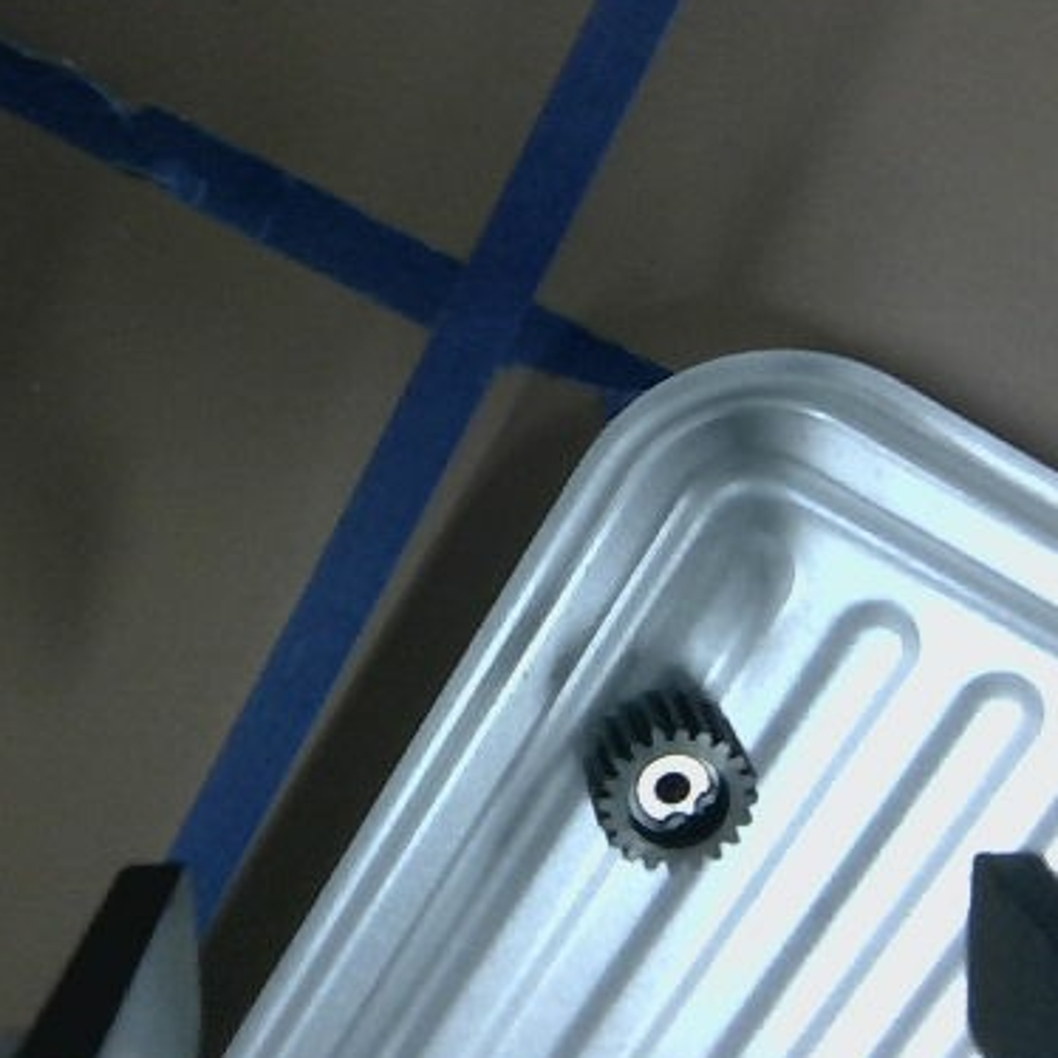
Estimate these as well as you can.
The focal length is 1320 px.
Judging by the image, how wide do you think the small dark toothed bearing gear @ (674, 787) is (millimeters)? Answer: 21 millimeters
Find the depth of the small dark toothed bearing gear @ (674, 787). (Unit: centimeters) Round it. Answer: 17 centimeters
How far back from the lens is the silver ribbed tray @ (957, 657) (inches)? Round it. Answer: 7 inches
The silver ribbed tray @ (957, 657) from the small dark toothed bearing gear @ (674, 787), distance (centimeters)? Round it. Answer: 4 centimeters
